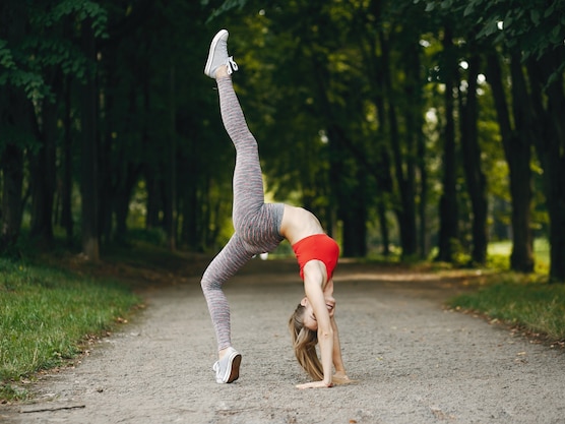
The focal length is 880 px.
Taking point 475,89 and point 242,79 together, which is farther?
point 242,79

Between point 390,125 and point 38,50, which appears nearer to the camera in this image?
point 38,50

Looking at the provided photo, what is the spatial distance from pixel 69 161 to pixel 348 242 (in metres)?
20.0

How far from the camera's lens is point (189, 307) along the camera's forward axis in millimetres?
14067

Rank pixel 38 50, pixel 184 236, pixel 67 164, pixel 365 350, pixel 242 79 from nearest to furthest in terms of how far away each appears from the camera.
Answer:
pixel 365 350, pixel 38 50, pixel 67 164, pixel 242 79, pixel 184 236

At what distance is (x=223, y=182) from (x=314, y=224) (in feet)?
145

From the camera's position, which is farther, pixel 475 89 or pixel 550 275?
pixel 475 89

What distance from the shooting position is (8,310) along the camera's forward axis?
9.66 m

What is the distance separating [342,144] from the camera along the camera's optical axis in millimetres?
35222

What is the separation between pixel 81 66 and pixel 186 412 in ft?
35.9

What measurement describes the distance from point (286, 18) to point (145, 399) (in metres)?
22.2

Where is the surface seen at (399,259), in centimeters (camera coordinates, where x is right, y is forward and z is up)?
(404, 3023, -164)

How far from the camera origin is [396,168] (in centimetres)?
3065

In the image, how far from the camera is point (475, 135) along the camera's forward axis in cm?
2560

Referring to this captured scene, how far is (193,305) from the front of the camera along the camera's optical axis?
1444 cm

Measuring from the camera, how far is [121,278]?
19751mm

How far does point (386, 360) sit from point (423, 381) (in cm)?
133

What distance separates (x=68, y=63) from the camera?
15.4 meters

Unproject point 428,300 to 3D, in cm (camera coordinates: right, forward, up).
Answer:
(258, 1556, -157)

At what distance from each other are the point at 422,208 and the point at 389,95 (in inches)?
426

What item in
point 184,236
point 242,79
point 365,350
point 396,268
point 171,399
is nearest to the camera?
point 171,399

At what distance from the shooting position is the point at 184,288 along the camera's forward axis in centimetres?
1926

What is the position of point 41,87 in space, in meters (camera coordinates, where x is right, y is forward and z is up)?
(-4.01, 14.67, 2.06)
